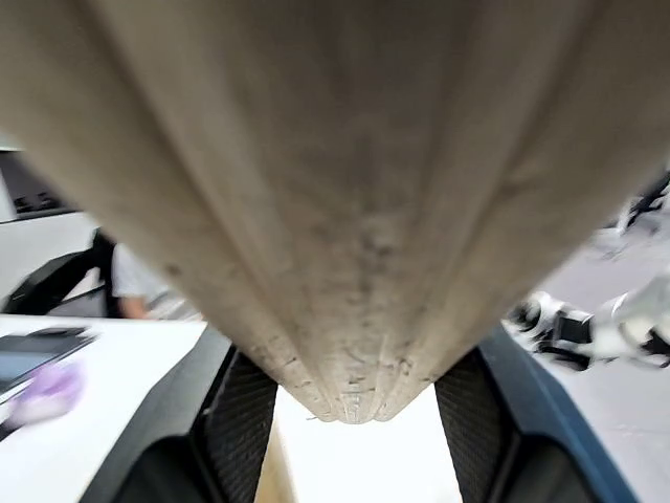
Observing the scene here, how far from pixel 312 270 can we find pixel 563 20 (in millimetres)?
37

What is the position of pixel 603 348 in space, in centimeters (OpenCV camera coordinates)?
(29.2, 8.6, 35.5)

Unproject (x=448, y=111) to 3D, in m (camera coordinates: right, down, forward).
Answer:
(0.010, -0.016, 0.031)

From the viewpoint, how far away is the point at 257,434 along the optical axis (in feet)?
0.234

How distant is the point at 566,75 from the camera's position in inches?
1.19

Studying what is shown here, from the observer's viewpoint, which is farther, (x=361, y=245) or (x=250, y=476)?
(x=250, y=476)

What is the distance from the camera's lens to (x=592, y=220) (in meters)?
0.040

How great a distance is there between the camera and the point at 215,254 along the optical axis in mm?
43

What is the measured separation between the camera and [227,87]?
3.1 centimetres

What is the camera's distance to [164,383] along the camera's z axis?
0.198ft

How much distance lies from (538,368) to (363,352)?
0.034m

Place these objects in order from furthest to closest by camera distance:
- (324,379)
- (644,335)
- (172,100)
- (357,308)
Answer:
(644,335), (324,379), (357,308), (172,100)

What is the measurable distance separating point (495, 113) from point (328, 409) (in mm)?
83

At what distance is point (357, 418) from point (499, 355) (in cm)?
5.2

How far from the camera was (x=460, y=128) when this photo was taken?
32 mm

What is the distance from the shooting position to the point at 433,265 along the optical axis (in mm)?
44

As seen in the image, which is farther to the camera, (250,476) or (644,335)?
(644,335)

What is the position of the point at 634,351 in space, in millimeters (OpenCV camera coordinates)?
(295, 81, 318)

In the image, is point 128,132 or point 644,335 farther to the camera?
point 644,335

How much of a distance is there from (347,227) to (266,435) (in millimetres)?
61

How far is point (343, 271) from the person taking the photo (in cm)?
4.5

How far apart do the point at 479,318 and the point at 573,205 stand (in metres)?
0.024

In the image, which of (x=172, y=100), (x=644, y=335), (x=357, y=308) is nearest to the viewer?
(x=172, y=100)
